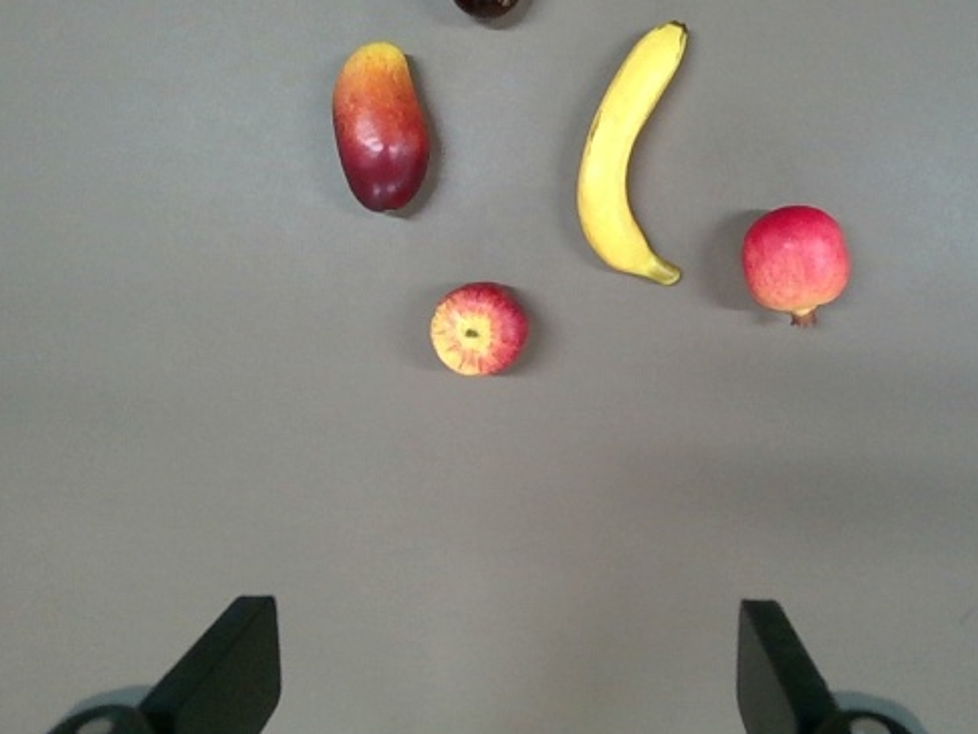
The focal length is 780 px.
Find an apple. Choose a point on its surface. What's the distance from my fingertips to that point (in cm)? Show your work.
Where the fingertips would meet: pixel (507, 640), depth ≈ 16.4 cm
Apple: pixel (478, 329), depth ≈ 56.7 cm
Ahead = object depth - fingertip depth = 56.7 - 16.4 = 40.3 cm
Right of the fingertips ≈ -4.6 cm
Down from the fingertips ≈ -7.4 cm
Straight-line distance = √(ahead² + right² + down²) = √(40.3² + (-4.6)² + (-7.4)²) = 41.2 cm
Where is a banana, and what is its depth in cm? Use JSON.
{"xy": [616, 156], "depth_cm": 57.1}
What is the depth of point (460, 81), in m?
0.604
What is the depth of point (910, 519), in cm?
63.7
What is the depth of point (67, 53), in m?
0.613
